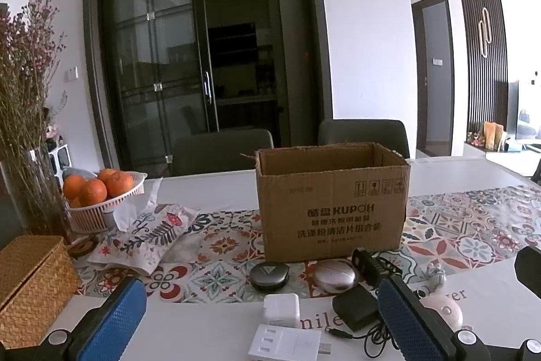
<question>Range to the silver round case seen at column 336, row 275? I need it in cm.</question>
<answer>36.2 cm</answer>
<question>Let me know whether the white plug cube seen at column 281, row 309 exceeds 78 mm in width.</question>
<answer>no</answer>
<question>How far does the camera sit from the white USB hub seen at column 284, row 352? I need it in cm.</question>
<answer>27.0 cm</answer>
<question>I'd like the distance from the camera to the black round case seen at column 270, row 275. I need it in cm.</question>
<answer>37.9 cm</answer>
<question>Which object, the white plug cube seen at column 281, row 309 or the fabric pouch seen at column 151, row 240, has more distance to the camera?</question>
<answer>the fabric pouch</answer>
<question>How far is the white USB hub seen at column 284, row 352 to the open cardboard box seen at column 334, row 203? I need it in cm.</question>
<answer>21.4 cm</answer>
